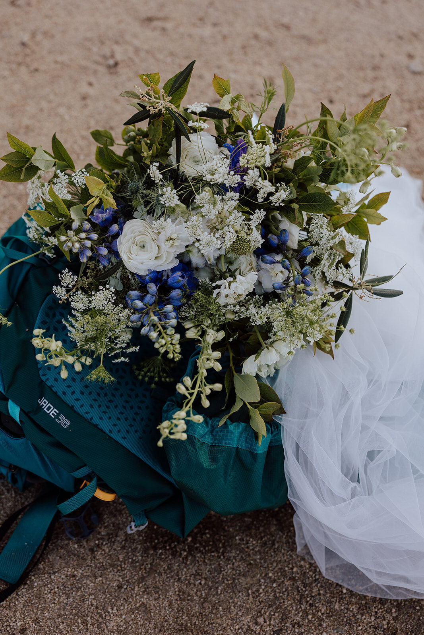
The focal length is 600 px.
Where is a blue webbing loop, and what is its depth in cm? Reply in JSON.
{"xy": [79, 498], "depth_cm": 75.3}
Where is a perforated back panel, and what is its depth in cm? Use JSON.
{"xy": [109, 400], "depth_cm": 73.8}
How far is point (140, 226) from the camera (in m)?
0.600
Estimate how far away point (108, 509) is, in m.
0.875
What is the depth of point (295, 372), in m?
0.724
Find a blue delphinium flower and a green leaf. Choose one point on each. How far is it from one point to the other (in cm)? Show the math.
Blue delphinium flower: pixel (161, 296), depth ≈ 63.4 cm
Green leaf: pixel (344, 318), depth ≈ 67.6 cm
Difference in the image plane ≈ 20.4 cm
Depth difference = 67.6 − 63.4 = 4.2 cm
Total distance = √(difference in the image plane² + depth difference²) = √(20.4² + 4.2²) = 20.8 cm
